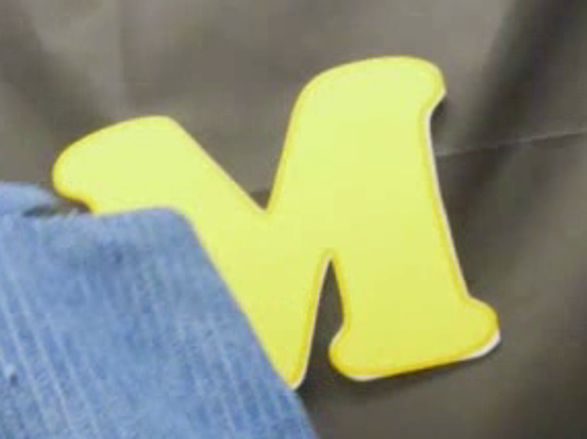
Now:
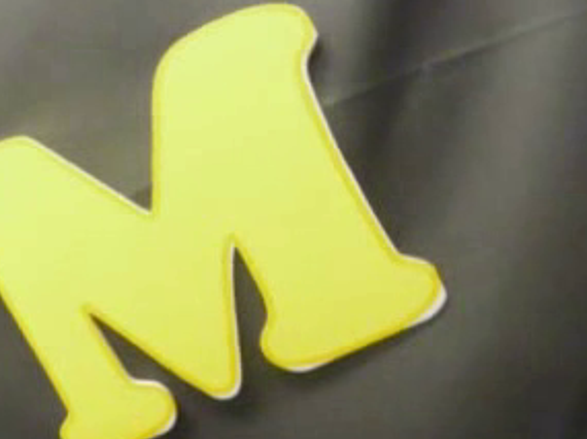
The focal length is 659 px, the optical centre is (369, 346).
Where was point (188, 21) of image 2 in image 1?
[337, 55]
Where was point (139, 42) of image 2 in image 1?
[290, 62]
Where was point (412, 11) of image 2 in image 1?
[528, 91]
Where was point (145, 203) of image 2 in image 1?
[262, 202]
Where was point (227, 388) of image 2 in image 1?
[291, 381]
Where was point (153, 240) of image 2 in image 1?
[261, 236]
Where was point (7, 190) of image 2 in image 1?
[138, 162]
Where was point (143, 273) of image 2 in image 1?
[244, 263]
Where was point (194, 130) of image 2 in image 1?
[320, 151]
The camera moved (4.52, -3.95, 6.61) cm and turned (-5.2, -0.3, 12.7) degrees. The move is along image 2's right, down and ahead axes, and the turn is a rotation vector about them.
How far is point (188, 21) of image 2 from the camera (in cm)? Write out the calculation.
In image 1: (337, 55)
Lens distortion: too large to triangulate
Depth ≈ 43.0 cm
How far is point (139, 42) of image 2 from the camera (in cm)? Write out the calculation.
In image 1: (290, 62)
Lens distortion: too large to triangulate
Depth ≈ 43.1 cm
